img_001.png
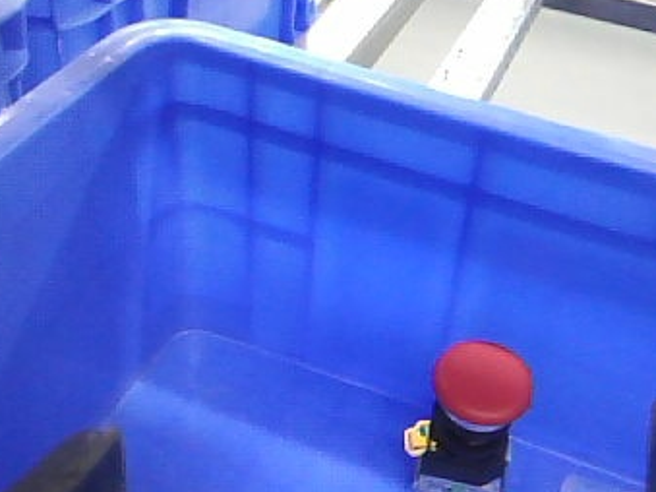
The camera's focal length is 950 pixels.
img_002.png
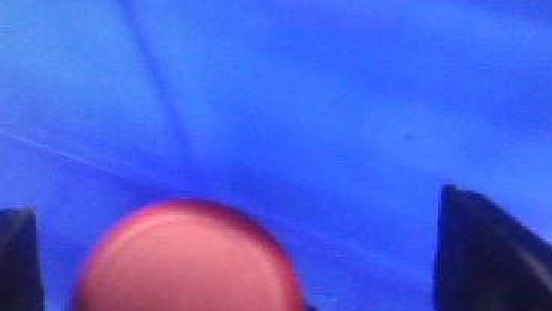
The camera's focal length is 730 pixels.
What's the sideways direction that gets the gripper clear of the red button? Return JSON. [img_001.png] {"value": "left"}
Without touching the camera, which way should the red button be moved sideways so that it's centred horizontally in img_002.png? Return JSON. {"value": "right"}
